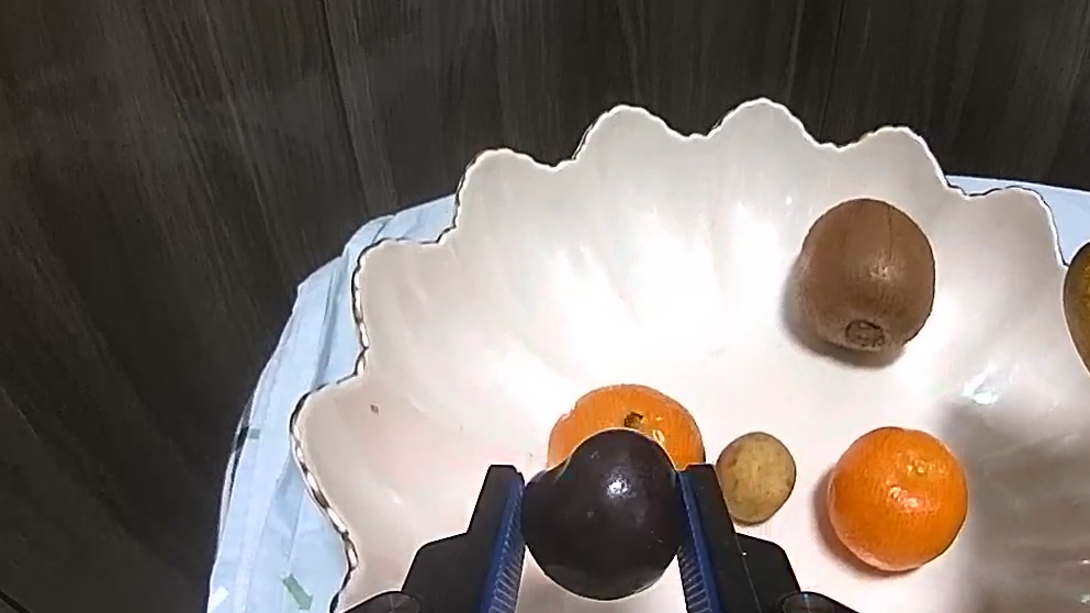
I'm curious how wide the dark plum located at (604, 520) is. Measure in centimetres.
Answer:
~2.8 centimetres
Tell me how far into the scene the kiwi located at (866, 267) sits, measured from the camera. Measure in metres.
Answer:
~0.231 metres
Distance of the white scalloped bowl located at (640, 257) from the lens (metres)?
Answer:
~0.269 metres
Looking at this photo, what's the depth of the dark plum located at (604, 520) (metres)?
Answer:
~0.104 metres
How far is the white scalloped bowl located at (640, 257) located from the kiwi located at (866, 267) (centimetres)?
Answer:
~8.9 centimetres
